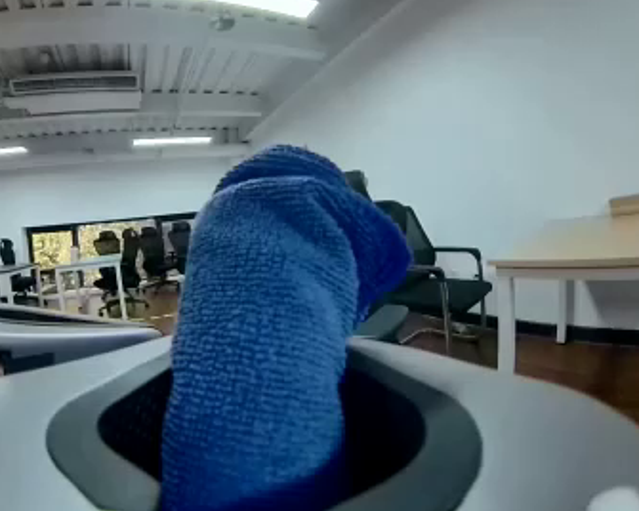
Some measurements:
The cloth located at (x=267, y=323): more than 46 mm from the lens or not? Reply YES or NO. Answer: YES
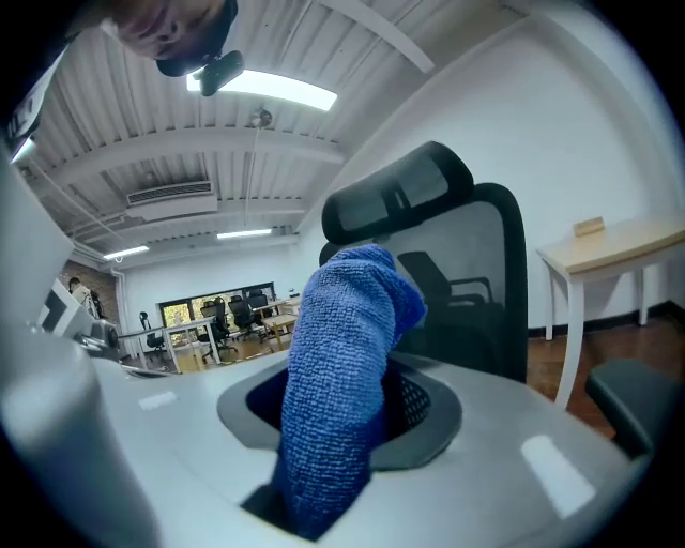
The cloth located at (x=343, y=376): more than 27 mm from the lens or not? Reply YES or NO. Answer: YES
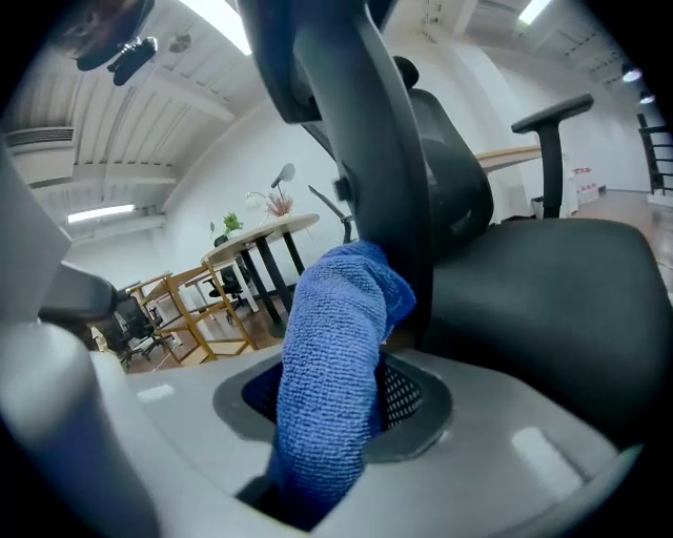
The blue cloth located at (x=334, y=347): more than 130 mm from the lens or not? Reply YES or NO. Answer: NO
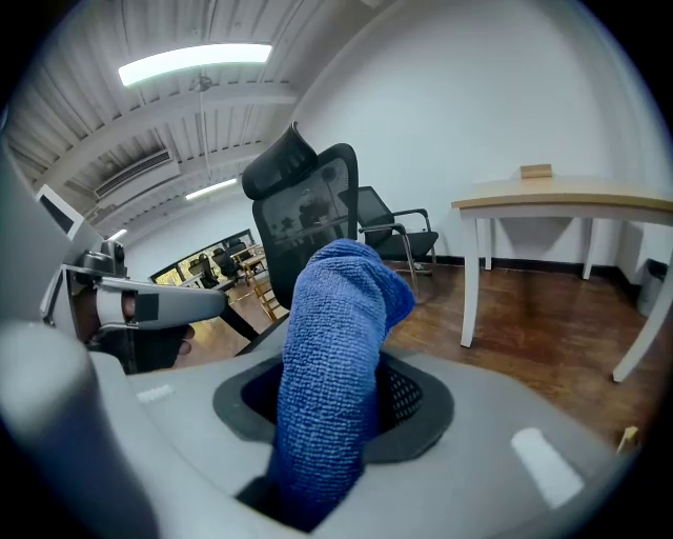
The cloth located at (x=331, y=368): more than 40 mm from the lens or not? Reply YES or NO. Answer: YES
